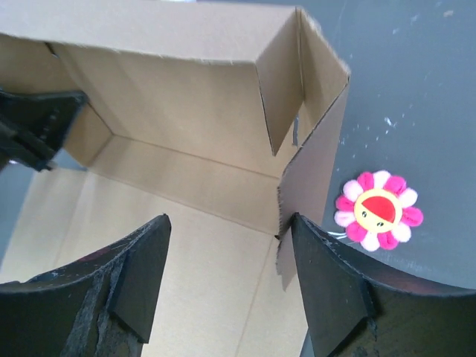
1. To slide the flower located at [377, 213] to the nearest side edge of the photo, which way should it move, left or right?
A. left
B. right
B
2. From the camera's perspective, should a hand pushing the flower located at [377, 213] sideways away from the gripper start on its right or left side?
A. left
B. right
A
